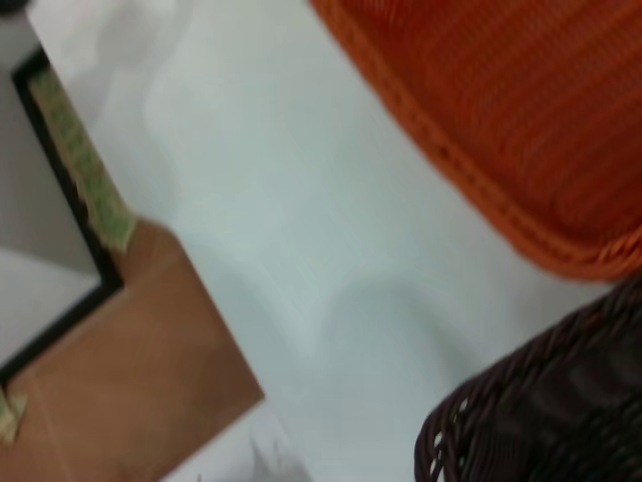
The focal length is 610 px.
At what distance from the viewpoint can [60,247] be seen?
129.5 centimetres

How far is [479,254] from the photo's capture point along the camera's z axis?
1.152 ft

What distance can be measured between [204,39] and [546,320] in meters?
0.350

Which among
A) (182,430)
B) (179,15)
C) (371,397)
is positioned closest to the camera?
(371,397)

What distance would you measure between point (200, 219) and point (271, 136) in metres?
0.080

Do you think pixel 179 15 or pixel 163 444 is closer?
pixel 179 15

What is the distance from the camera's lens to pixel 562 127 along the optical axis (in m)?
0.349

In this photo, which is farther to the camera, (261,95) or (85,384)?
(85,384)

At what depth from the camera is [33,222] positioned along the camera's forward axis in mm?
1274

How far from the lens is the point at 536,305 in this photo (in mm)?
330

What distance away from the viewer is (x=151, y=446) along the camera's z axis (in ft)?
4.003

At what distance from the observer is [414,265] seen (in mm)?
366

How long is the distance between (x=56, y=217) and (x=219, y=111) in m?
1.018

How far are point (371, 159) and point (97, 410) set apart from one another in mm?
1108

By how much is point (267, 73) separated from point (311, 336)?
20.7 centimetres

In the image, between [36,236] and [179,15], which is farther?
[36,236]

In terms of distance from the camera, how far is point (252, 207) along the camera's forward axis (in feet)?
1.416

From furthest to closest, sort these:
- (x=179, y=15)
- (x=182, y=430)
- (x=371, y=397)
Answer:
1. (x=182, y=430)
2. (x=179, y=15)
3. (x=371, y=397)

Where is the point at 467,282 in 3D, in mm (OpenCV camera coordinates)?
(81, 23, 350)

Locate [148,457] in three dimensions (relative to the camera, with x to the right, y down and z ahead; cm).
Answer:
(-35.5, 42.6, 121.6)

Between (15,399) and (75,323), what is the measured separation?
0.736 ft

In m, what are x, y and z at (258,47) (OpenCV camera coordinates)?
(-0.054, -0.151, 0.474)

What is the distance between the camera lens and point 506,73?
0.373m
